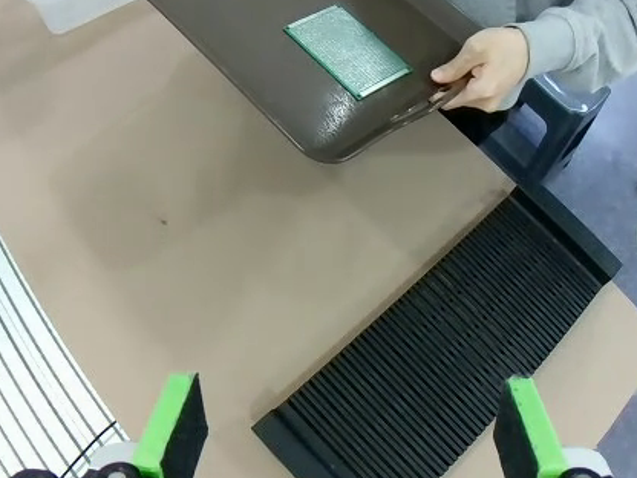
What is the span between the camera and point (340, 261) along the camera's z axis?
2.212 feet

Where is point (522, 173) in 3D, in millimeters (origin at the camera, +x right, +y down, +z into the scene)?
(655, -209, 1677)

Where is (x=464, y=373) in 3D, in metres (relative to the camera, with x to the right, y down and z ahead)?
(0.168, 0.156, 0.611)

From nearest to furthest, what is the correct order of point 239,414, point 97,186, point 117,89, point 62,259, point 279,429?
point 279,429
point 239,414
point 62,259
point 97,186
point 117,89

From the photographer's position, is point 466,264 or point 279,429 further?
point 466,264

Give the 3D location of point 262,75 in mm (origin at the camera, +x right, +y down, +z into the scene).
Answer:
(-59, -168, 552)

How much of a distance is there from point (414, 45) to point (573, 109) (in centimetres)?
98.0

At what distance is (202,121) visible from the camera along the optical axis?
73.8cm

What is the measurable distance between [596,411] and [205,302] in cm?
50.9

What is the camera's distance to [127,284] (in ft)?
2.083

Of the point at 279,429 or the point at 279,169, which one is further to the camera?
the point at 279,169

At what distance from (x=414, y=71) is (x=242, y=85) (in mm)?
193

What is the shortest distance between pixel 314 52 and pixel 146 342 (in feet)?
1.238

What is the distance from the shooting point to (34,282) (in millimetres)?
623

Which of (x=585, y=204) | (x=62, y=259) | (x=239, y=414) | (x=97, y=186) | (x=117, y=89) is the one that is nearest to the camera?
(x=239, y=414)

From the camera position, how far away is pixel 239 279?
0.652 metres

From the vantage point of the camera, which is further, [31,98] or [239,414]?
[31,98]

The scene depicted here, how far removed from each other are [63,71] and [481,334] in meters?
0.702

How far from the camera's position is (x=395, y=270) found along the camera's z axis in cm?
67.6

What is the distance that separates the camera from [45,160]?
2.268ft

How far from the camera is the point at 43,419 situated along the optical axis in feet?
2.231

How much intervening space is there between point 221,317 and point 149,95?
1.132ft

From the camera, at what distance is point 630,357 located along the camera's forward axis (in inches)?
25.91
